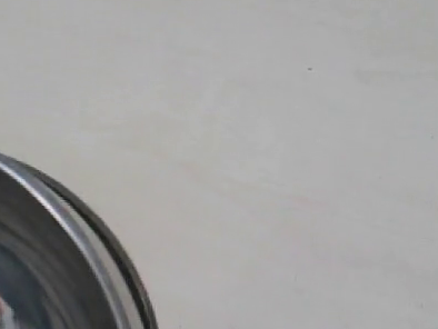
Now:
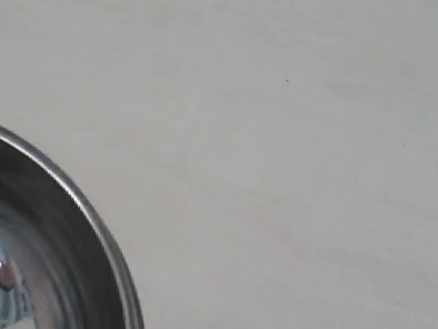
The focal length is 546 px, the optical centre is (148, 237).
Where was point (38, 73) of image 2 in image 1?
[19, 44]
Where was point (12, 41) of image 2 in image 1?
out of view
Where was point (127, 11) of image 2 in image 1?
out of view
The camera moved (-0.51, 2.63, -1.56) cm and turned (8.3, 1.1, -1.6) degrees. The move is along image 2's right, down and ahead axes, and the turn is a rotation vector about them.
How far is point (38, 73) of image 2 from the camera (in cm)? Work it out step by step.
In image 1: (19, 44)
Lens distortion: small
Without the rotation = (19, 44) rotated by (-8.3, -1.1, 1.6) degrees = (17, 125)
Parallax in y = 125 − 73 = 52 px
Pixels from centre = 125 − 237 = -112 px
Depth = (focal length × move down − pixels from centre × move ahead) / parallax = (546 × 2.63 − (-112) × (-1.56)) / 52 = (1435.98 − 174.72) / 52 = 1261.26 / 52 = 24.3 cm
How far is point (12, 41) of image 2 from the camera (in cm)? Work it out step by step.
In image 1: out of view, so can't triangulate
Estimated depth ≈ 24.6 cm
